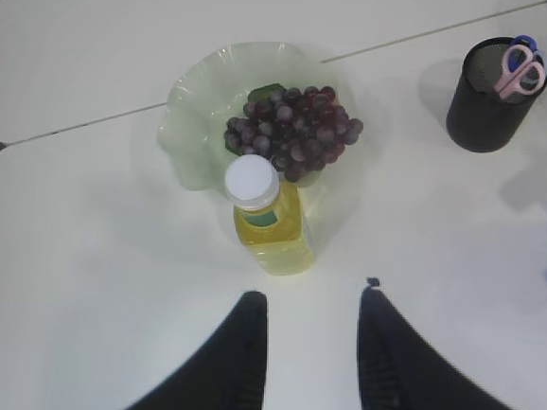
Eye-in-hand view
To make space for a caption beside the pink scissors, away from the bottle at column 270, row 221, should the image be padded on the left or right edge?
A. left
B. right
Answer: B.
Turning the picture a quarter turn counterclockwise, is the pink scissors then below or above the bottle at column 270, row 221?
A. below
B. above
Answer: B.
